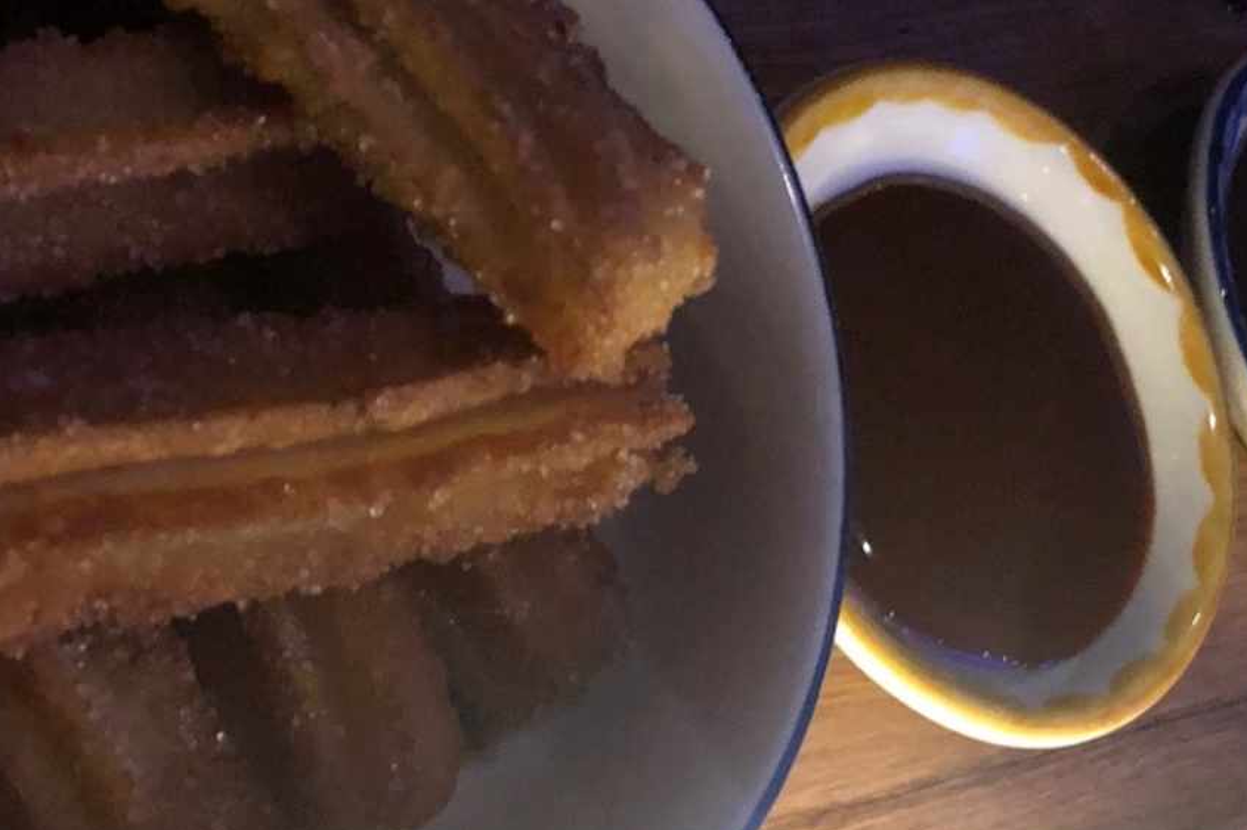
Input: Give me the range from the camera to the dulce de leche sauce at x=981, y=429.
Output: roughly 38.1 cm
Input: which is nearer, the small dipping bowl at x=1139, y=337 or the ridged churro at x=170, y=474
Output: the ridged churro
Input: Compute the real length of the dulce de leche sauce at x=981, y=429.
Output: roughly 6.8 cm
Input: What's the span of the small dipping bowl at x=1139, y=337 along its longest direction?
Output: roughly 9.0 cm
